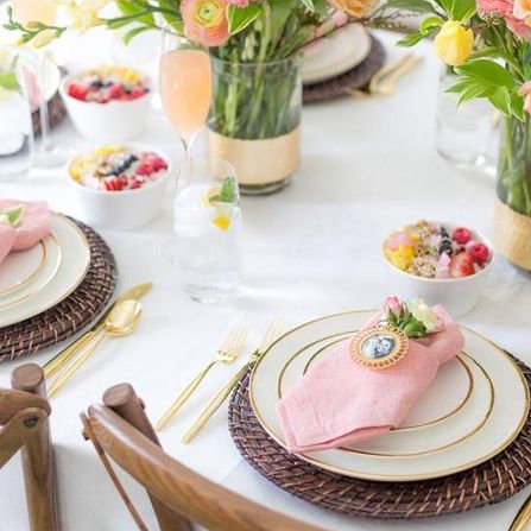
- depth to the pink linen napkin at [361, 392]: 162 centimeters
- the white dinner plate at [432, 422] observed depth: 163 centimeters
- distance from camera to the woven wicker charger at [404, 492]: 157 centimeters
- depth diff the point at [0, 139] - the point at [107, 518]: 48 centimeters
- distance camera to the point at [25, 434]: 153 centimeters
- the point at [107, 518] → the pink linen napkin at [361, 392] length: 26 centimeters
